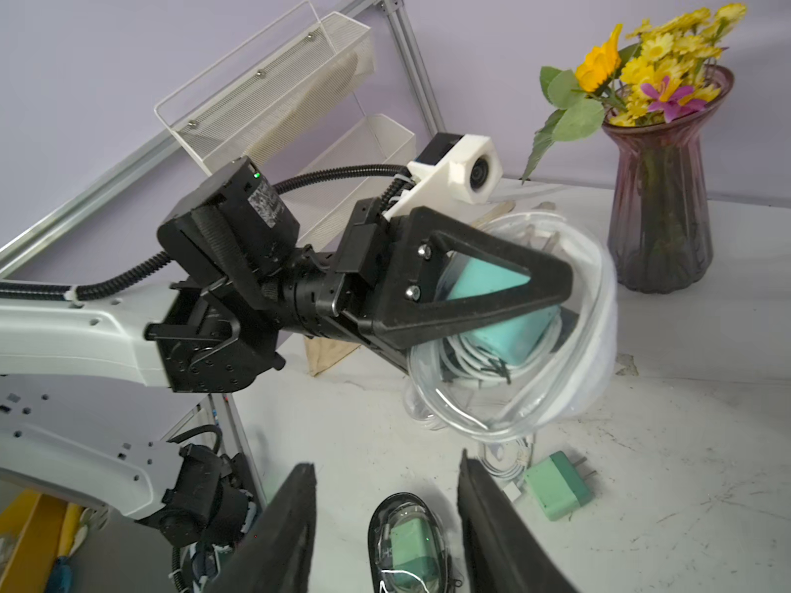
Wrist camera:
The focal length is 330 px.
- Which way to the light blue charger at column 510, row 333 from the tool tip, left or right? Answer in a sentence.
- For the light blue charger at column 510, row 333, it's right.
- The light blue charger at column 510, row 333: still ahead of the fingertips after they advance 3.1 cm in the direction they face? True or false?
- True
